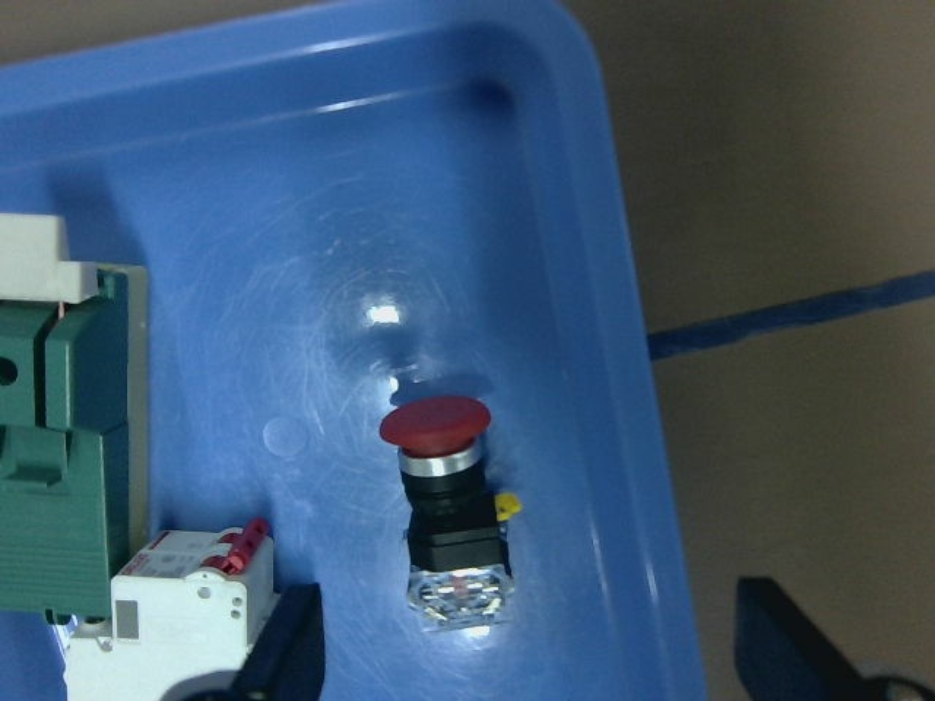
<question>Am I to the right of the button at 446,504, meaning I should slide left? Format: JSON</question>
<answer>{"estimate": true}</answer>
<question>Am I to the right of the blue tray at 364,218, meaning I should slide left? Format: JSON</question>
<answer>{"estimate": true}</answer>
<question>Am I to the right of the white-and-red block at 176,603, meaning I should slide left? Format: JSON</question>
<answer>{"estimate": true}</answer>
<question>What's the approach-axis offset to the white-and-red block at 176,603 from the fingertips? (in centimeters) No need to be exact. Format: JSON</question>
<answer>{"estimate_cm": 3}</answer>
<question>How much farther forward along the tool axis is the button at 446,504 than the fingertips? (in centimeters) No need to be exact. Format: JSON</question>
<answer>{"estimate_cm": 4}</answer>
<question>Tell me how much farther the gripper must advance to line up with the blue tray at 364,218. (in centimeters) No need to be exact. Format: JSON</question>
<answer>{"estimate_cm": 5}</answer>
